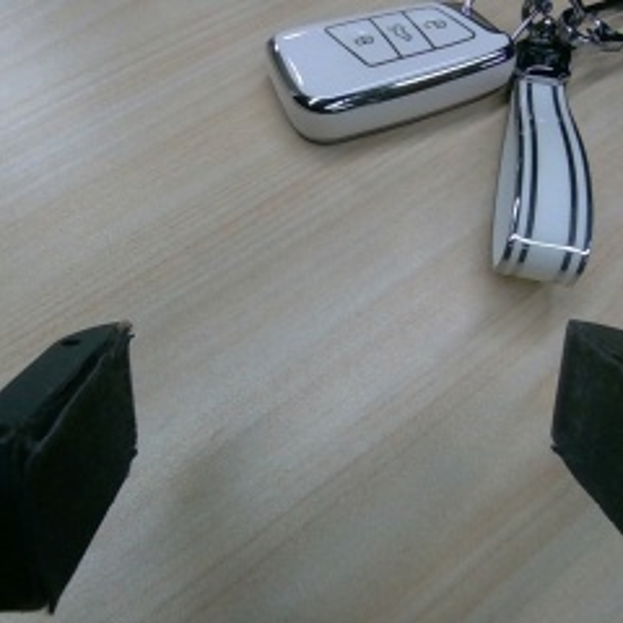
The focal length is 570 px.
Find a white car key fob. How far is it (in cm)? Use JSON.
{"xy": [372, 71], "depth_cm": 15.0}
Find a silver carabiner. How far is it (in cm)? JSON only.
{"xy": [585, 32], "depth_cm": 16.4}
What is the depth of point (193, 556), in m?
0.109
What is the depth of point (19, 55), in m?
0.183
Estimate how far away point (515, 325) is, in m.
0.132
